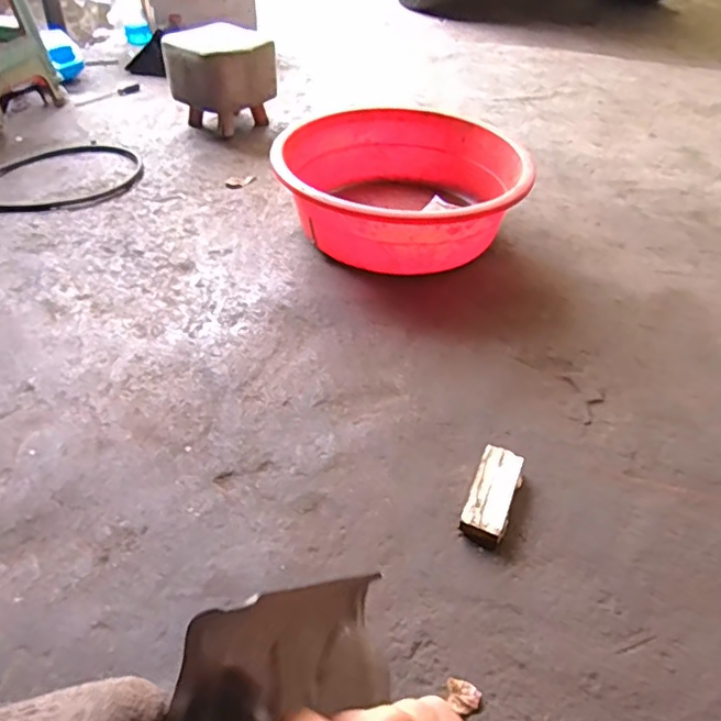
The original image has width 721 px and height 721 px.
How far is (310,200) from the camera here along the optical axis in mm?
1306

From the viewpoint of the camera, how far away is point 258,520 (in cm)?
91.2

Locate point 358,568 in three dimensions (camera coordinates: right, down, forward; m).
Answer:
(-0.002, 0.286, 0.863)

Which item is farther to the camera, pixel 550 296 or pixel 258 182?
pixel 258 182

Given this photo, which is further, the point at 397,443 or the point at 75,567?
the point at 397,443

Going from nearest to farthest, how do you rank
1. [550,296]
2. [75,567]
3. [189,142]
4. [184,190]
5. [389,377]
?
[75,567]
[389,377]
[550,296]
[184,190]
[189,142]

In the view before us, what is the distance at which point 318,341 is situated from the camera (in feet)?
3.972

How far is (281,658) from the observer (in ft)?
1.083

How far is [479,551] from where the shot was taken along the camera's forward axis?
2.861 feet

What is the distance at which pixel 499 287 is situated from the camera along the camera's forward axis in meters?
1.346

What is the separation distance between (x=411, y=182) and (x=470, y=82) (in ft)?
2.959

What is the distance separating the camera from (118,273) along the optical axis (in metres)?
1.353

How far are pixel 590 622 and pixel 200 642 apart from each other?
0.662 meters

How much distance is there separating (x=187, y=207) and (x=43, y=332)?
545mm

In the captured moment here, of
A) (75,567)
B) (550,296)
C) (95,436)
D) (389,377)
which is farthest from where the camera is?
(550,296)

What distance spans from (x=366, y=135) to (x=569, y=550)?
1.156 m

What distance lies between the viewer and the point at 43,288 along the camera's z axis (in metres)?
1.295

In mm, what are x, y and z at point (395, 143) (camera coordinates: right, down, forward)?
(90, -564, 1632)

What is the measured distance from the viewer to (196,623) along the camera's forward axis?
0.947 ft

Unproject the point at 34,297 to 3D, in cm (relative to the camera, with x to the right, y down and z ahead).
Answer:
(-66.0, -12.8, 127.2)

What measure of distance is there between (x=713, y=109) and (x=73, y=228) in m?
2.054

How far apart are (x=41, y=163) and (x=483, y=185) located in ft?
3.990

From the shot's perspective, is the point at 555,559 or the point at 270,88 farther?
the point at 270,88
